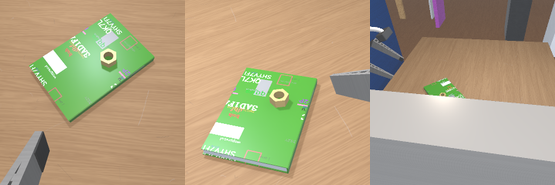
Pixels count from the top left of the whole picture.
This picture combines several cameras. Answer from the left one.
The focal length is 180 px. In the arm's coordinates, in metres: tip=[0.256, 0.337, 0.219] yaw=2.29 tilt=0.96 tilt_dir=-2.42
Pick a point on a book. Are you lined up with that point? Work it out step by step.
Book: at (84, 69)
Where the gripper would land if it went straight down: (121, 151)
Gap right in the image ≈ -0.059 m
Gap up in the image ≈ 0.134 m
Image right, in the arm's axes = (cos(yaw), sin(yaw)) = (cos(2.29), sin(2.29)) = (-0.659, 0.752)
Image up, in the arm's axes = (-sin(yaw), cos(yaw)) = (-0.752, -0.659)
Move = gap right × image right + gap up × image up = -0.059 × (-0.659, 0.752) + 0.134 × (-0.752, -0.659) = (-0.062, -0.133) m
New position = tip + move = (0.256, 0.337) + (-0.062, -0.133) = (0.194, 0.204) m
Length of the move = √((-0.062)² + (-0.133)²) = 0.147 m
Lined up (within 0.02 m)? 0.147 ≥ 0.02, so no
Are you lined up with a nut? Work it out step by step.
Nut: at (107, 54)
Where the gripper would land if it went straight down: (121, 151)
Gap right in the image ≈ -0.020 m
Gap up in the image ≈ 0.158 m
Image right, in the arm's axes = (cos(yaw), sin(yaw)) = (cos(2.29), sin(2.29)) = (-0.659, 0.752)
Image up, in the arm's axes = (-sin(yaw), cos(yaw)) = (-0.752, -0.659)
Move = gap right × image right + gap up × image up = -0.020 × (-0.659, 0.752) + 0.158 × (-0.752, -0.659) = (-0.106, -0.119) m
New position = tip + move = (0.256, 0.337) + (-0.106, -0.119) = (0.150, 0.218) m
Length of the move = √((-0.106)² + (-0.119)²) = 0.159 m
Lined up (within 0.02 m)? 0.159 ≥ 0.02, so no
